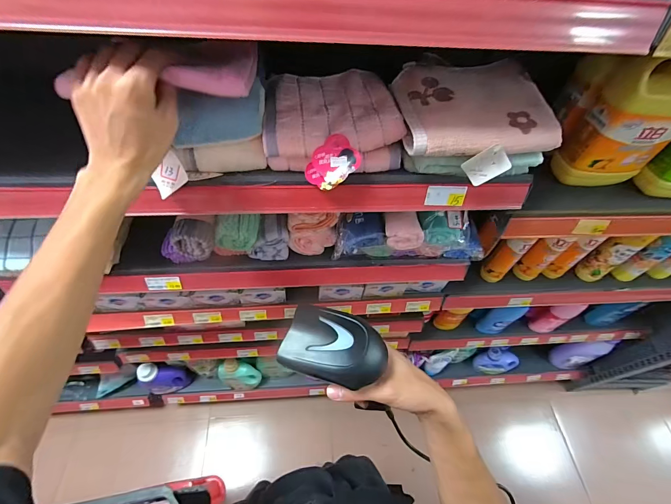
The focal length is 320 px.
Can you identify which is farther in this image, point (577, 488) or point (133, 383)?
point (577, 488)

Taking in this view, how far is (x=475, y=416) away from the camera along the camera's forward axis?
5.374 feet

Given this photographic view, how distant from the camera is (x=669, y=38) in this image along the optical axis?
310mm

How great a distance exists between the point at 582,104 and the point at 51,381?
793mm

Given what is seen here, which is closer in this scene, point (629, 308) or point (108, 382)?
point (629, 308)

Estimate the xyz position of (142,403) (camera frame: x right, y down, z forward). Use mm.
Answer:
(-742, 583, 1227)

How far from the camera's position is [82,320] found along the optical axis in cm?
28.8

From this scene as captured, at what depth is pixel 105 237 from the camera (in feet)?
0.966

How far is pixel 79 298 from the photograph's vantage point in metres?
0.279

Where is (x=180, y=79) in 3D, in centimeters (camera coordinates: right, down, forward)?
(-15.4, -17.1, 31.7)

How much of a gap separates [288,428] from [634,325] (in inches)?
53.97

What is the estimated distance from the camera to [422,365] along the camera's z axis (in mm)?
1199

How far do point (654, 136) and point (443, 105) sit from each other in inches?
15.03

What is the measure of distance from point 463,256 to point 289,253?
1.137 ft

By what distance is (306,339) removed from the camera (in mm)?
301

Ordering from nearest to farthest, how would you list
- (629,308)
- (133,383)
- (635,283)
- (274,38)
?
1. (274,38)
2. (635,283)
3. (629,308)
4. (133,383)

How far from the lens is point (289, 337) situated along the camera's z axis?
30.2 centimetres

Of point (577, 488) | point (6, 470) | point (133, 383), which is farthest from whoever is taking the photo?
point (577, 488)

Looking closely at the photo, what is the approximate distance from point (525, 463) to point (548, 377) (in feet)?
1.559

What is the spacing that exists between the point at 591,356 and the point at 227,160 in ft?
4.970

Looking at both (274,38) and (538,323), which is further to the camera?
(538,323)

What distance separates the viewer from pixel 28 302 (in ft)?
0.831

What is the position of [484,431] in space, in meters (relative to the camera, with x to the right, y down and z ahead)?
(0.759, 0.918, 1.630)
